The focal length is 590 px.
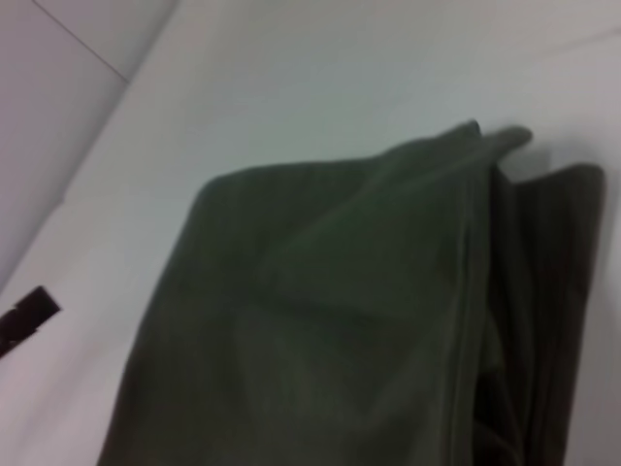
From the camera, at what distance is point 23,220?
0.830 meters

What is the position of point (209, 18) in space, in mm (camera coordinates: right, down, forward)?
(-156, -318, 870)

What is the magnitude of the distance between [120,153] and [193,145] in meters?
0.204

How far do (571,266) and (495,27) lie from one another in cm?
20.8

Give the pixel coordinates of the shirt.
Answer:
(340, 321)

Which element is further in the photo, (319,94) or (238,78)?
(238,78)

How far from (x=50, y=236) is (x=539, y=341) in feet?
2.305

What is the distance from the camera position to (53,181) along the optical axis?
33.95 inches

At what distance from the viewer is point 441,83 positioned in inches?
15.71

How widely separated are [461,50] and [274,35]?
30.2cm

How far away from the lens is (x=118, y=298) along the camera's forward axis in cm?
54.0

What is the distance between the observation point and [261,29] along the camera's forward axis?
696 millimetres

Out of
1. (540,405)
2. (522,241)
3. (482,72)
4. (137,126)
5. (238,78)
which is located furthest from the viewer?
(137,126)

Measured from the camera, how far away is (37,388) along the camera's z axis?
0.546 m

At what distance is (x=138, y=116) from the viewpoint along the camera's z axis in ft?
2.726

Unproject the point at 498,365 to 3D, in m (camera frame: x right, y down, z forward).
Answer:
(0.077, 0.055, 0.250)

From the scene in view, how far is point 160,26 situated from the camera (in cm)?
100.4

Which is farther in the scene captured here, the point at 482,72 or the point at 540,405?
the point at 482,72
